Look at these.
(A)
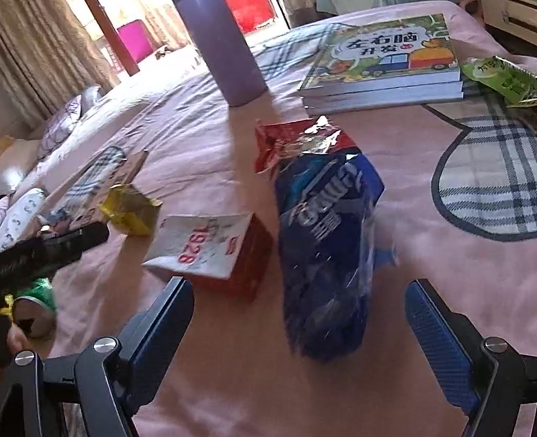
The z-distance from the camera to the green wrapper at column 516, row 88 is 16 centimeters.
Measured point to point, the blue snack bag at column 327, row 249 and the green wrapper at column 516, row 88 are 18 centimeters apart.
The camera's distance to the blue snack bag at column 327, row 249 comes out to 12 centimeters.
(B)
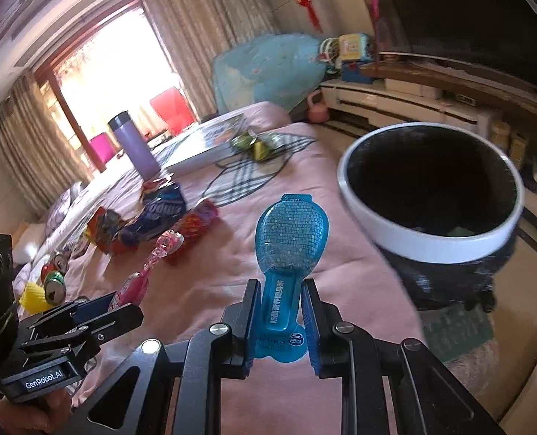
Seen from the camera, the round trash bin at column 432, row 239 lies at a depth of 12 centimeters.
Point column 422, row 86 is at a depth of 69 centimeters.
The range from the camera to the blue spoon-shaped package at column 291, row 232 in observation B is 12 centimeters.
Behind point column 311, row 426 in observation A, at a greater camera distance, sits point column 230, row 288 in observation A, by 6 centimeters.
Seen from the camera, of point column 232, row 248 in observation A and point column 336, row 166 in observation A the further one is point column 232, row 248 in observation A.
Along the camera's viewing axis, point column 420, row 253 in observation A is 15 centimeters out.
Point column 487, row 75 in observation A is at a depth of 18 centimeters.
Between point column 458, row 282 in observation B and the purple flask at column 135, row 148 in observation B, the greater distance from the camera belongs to the purple flask at column 135, row 148 in observation B.
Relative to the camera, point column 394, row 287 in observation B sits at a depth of 13 centimeters.
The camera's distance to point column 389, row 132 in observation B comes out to 23 centimeters.
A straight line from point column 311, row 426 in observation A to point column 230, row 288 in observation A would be 9 centimeters long.
